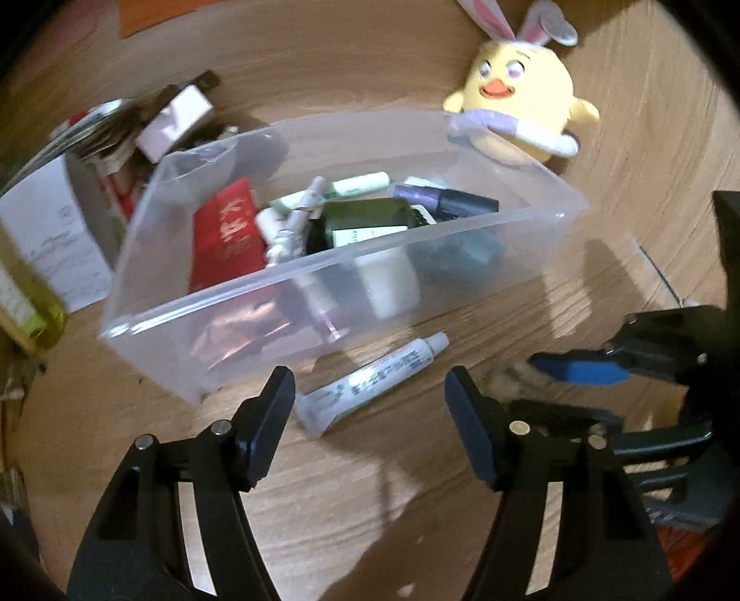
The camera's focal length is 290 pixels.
Of point column 200, row 386 and point column 253, row 110, which one is farther from the camera? Answer in JSON. -> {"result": "point column 253, row 110"}
am i right that point column 414, row 241 is further from camera than point column 565, row 105
Answer in JSON. -> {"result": false}
In this photo, does point column 543, row 154 lie less than 0.2 m from the point the shot was taken from? Answer in JSON. -> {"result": false}
Could you estimate how far point column 316, row 304 is from the camera, in m? Answer in JSON. -> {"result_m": 0.11}
How far is point column 188, row 353 from me, looking through this camera, in m? Answer in JSON. -> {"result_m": 0.10}
